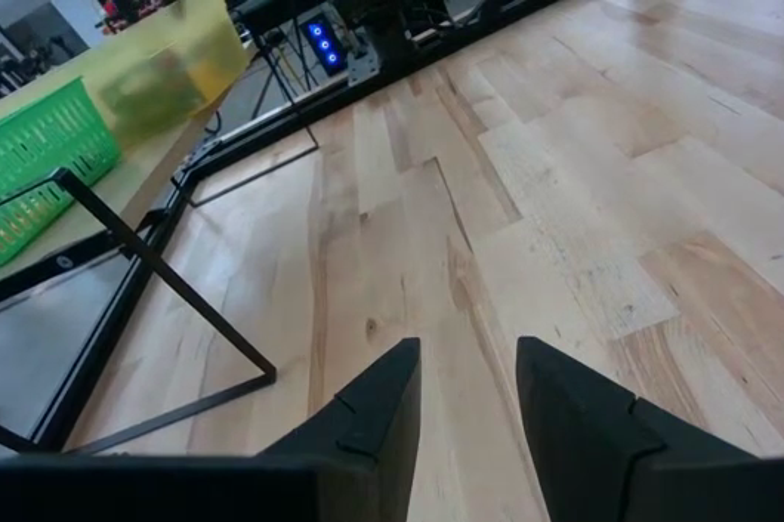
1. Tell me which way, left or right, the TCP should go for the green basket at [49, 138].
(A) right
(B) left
B
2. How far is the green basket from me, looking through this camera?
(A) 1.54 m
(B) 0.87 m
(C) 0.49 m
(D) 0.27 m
D
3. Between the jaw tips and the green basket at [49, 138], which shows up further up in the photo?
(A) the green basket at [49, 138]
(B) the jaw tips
A
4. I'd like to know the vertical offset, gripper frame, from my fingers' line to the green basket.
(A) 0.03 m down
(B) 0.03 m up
B
